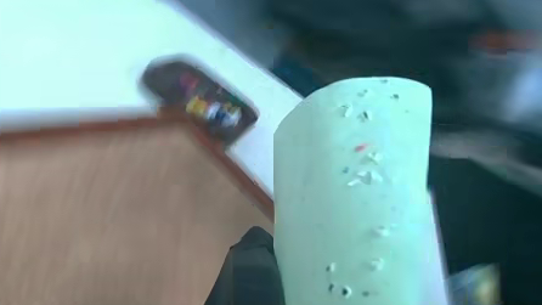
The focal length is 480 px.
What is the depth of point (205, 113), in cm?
35.7
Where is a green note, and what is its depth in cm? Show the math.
Position in the image: (351, 146)
Edges: (275, 217), (427, 217)
Size in pixels = 427 - 275 = 152 px
Actual size ≈ 2.5 cm
Depth = focal length · actual size / size in pixels = 480 · 2.5 / 152 = 7.9 cm
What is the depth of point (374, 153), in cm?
7.6
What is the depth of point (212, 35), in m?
0.549
